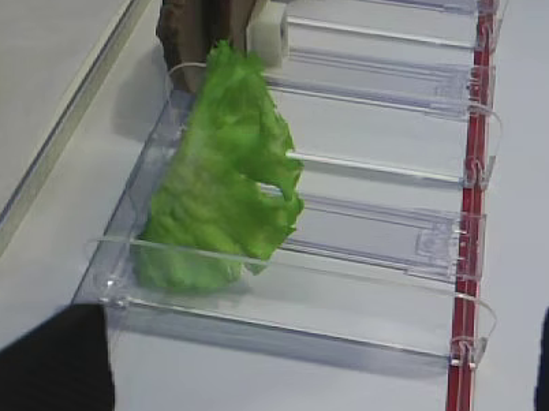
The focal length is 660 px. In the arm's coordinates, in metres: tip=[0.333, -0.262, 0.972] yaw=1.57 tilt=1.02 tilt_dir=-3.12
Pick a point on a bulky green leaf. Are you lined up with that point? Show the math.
Bulky green leaf: pixel (220, 174)
Where the gripper would land, going straight down: below the image
Gap right in the image ≈ -0.050 m
Gap up in the image ≈ 0.139 m
Image right, in the arm's axes = (cos(yaw), sin(yaw)) = (cos(1.57), sin(1.57)) = (0.001, 1.000)
Image up, in the arm's axes = (-sin(yaw), cos(yaw)) = (-1.000, 0.001)
Move = gap right × image right + gap up × image up = -0.050 × (0.001, 1.000) + 0.139 × (-1.000, 0.001) = (-0.139, -0.050) m
New position = tip + move = (0.333, -0.262) + (-0.139, -0.050) = (0.194, -0.312) m
Distance to move = √((-0.139)² + (-0.050)²) = 0.148 m
Lined up (within 0.02 m)? 0.148 ≥ 0.02, so no
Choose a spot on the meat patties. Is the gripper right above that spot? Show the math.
Meat patties: pixel (189, 3)
Where the gripper would land, going straight down: below the image
Gap right in the image ≈ -0.072 m
Gap up in the image ≈ 0.233 m
Image right, in the arm's axes = (cos(yaw), sin(yaw)) = (cos(1.57), sin(1.57)) = (0.001, 1.000)
Image up, in the arm's axes = (-sin(yaw), cos(yaw)) = (-1.000, 0.001)
Move = gap right × image right + gap up × image up = -0.072 × (0.001, 1.000) + 0.233 × (-1.000, 0.001) = (-0.233, -0.072) m
New position = tip + move = (0.333, -0.262) + (-0.233, -0.072) = (0.100, -0.334) m
Distance to move = √((-0.233)² + (-0.072)²) = 0.244 m
Lined up (within 0.02 m)? 0.244 ≥ 0.02, so no
